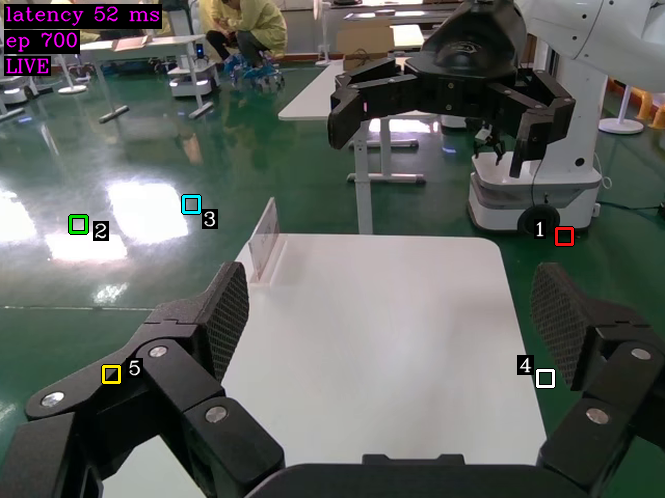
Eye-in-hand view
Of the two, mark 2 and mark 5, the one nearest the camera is mark 5.
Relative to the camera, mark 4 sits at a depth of 1.09 metres.
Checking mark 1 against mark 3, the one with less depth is mark 1.
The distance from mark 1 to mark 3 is 1.73 metres.
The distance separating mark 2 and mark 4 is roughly 2.07 metres.
